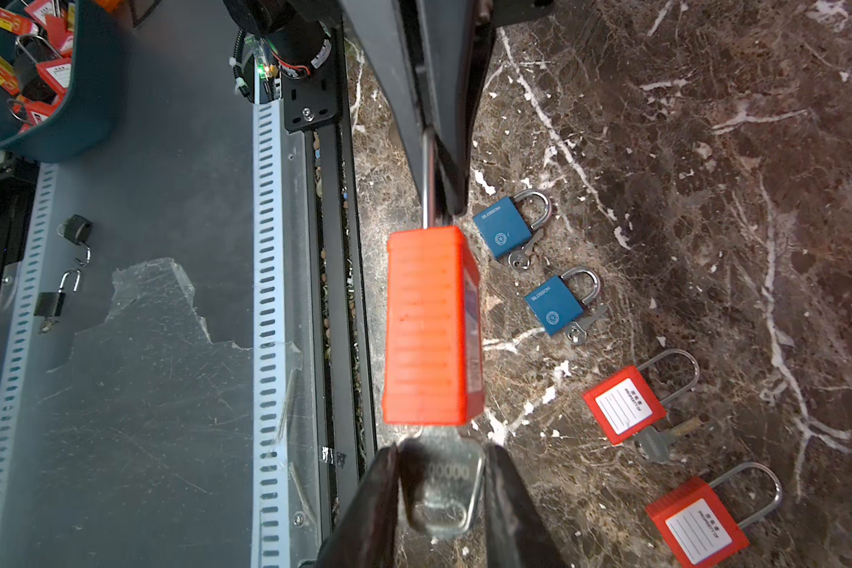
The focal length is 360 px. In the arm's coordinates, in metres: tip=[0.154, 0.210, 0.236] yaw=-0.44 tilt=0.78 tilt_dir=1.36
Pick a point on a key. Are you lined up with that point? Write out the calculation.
Key: pixel (442, 482)
Spot straight below the gripper: (433, 464)
Offset right in the image ≈ 0.004 m
Offset up in the image ≈ -0.003 m
Image right, in the arm's axes = (cos(yaw), sin(yaw)) = (cos(-0.44), sin(-0.44)) = (0.905, -0.426)
Image up, in the arm's axes = (-sin(yaw), cos(yaw)) = (0.426, 0.905)
Move = offset right · image right + offset up · image up = 0.004 · (0.905, -0.426) + (-0.003) · (0.426, 0.905) = (0.002, -0.004) m
Target = tip + move = (0.154, 0.210) + (0.002, -0.004) = (0.156, 0.206) m
Distance to move = √(0.002² + (-0.004)²) = 0.004 m
Lined up (within 0.02 m)? 0.004 < 0.02, so yes
